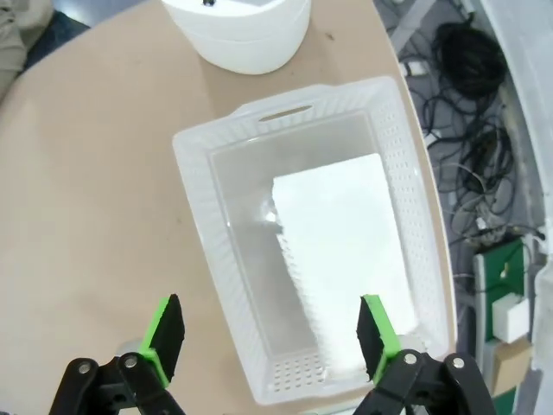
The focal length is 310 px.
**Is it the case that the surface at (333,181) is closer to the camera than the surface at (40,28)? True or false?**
true

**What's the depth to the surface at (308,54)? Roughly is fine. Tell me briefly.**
Maybe 328 millimeters.

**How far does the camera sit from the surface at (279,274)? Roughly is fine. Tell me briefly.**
It's about 352 millimeters away.

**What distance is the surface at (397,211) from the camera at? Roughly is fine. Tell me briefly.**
Maybe 332 millimeters.

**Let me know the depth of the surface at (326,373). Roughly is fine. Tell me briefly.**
That's 312 millimeters.

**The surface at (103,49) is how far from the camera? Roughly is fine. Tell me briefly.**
334 millimeters from the camera.

